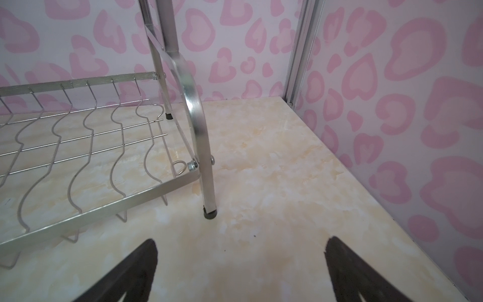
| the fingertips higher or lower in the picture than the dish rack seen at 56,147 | Lower. |
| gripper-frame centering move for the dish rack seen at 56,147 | Left 29.5 cm, down 2.9 cm. |
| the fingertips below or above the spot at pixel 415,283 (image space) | Above. |
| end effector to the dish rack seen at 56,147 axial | 18.8 cm. |
